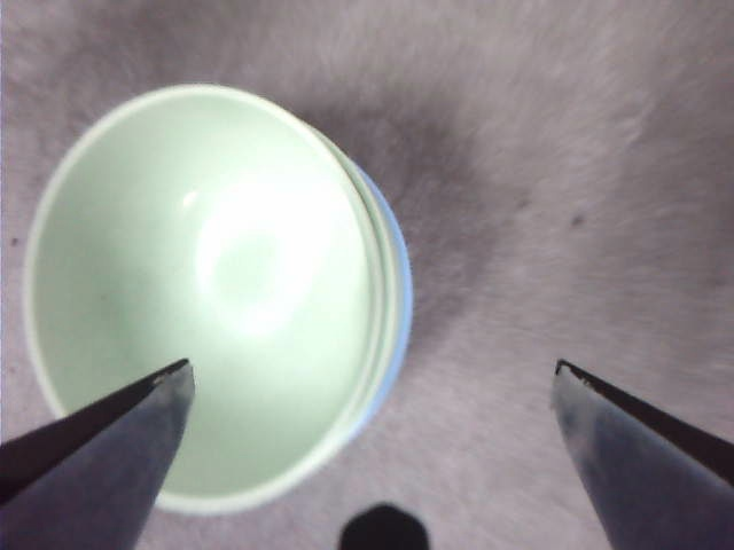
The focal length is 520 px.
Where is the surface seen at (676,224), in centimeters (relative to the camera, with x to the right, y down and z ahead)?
(12.6, -2.1, 21.8)

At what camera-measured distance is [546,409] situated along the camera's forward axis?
0.737 ft

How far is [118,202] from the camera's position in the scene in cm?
21.0

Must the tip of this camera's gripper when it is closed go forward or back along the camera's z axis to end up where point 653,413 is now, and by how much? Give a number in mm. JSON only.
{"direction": "back", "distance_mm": 31}

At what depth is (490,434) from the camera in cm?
22.9

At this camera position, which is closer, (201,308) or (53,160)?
(201,308)

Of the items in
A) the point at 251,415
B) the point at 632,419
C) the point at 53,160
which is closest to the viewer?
the point at 632,419

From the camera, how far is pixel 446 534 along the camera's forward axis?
23.0 centimetres

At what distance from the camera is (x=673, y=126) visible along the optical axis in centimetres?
22.1

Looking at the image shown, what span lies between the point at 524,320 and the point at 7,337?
0.28 meters

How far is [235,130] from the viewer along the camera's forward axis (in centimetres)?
20.1

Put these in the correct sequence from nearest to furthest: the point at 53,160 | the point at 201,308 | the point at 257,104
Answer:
the point at 257,104, the point at 201,308, the point at 53,160

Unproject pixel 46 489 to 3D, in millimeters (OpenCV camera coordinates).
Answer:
(-50, 33, 78)

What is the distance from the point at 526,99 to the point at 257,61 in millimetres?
138

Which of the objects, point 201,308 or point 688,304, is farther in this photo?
point 201,308

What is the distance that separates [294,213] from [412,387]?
0.10 metres

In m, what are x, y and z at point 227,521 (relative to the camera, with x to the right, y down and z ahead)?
(-0.073, 0.123, 0.256)

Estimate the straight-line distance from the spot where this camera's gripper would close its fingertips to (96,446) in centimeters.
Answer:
6.5

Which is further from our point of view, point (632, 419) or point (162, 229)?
point (162, 229)

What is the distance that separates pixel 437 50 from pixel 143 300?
0.18 m

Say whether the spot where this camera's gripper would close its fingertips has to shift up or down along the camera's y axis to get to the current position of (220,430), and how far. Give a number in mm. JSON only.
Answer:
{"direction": "down", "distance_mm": 37}

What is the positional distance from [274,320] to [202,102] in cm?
9.9

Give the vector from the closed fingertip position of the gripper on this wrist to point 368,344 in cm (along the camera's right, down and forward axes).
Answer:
(-0.3, -0.1, 4.9)

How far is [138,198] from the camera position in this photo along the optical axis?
0.21m

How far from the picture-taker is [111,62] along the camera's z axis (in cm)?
29.0

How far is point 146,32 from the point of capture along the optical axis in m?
0.29

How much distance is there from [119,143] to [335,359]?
0.391 ft
